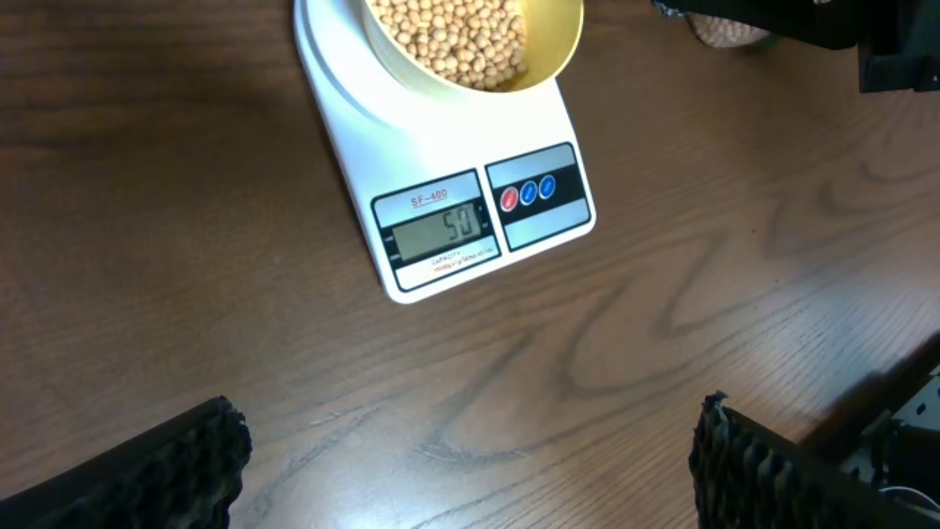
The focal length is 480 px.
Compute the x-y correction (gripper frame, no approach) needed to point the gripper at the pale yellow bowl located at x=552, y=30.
The gripper should go 0.04 m to the right and 0.07 m up.
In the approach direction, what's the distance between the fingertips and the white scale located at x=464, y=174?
0.21 m forward.
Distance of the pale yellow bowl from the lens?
0.26 m from the camera.
